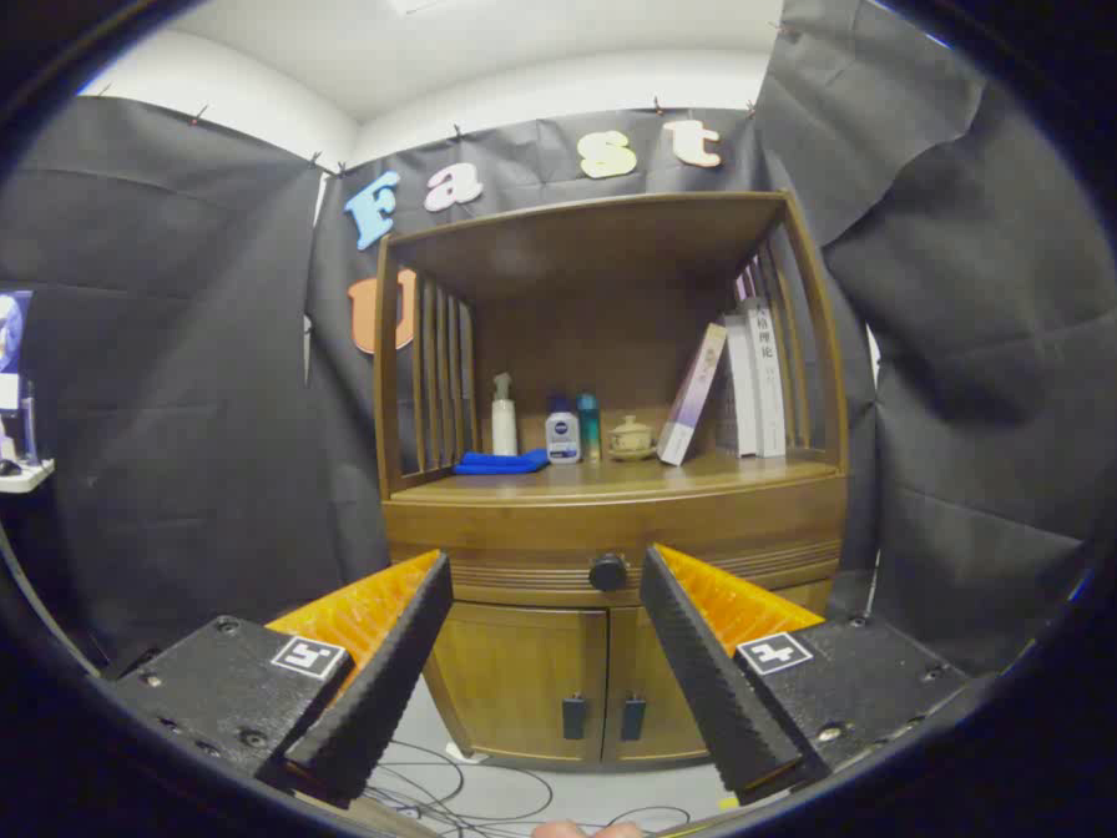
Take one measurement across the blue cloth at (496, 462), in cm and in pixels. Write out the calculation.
True size ≈ 15.3 cm
Edges: (455, 465), (547, 460)
Apparent size = sqrt((547 - 455)^2 + (465 - 460)^2) = 92 px
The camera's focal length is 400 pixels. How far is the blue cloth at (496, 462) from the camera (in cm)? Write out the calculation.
Depth = focal length * true size / apparent size = 400 * 15.3 / 92 = 66.5 cm
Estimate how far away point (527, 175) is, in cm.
120.5
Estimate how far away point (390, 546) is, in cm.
43.4
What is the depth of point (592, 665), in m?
0.372
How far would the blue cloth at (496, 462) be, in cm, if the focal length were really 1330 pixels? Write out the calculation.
Depth = focal length * true size / apparent size = 1330 * 15.3 / 92 = 221.2 cm
